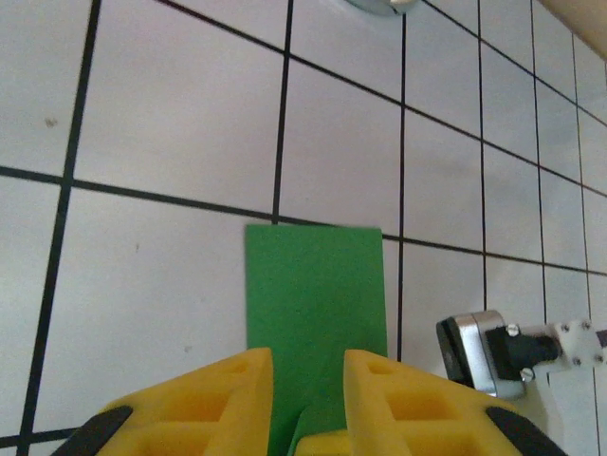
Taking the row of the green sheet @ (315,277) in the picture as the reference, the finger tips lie below it.
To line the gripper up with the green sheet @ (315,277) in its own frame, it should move 6mm right and 50mm down.
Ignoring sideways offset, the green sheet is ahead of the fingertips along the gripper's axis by 115mm.
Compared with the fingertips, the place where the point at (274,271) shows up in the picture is higher.
